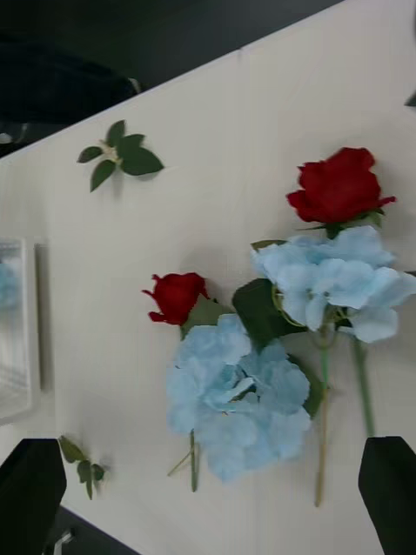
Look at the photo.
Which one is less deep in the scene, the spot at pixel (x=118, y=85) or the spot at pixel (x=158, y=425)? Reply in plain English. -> The spot at pixel (x=158, y=425), it seems.
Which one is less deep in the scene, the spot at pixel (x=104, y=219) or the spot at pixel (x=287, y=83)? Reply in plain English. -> The spot at pixel (x=287, y=83), it seems.
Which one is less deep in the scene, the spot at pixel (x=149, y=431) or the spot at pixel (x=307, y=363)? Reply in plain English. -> The spot at pixel (x=307, y=363), it seems.
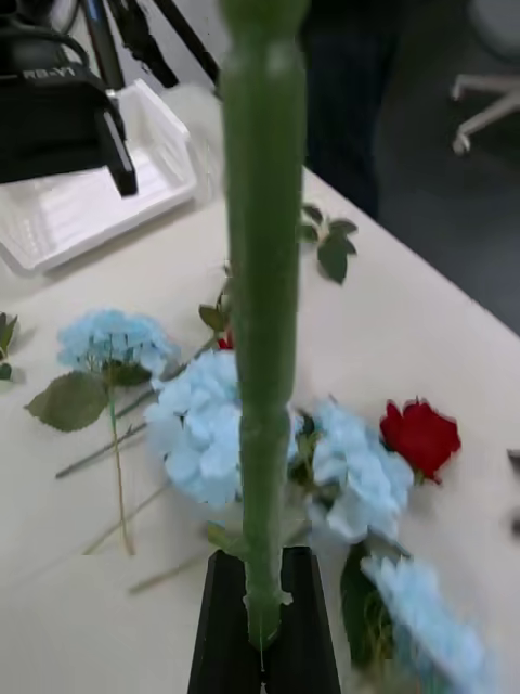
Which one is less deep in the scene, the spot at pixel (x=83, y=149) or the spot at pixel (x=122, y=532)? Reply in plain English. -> The spot at pixel (x=83, y=149), it seems.
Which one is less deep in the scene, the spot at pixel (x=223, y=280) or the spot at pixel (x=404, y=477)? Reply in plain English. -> The spot at pixel (x=404, y=477), it seems.
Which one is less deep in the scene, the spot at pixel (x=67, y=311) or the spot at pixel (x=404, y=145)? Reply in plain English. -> The spot at pixel (x=67, y=311), it seems.
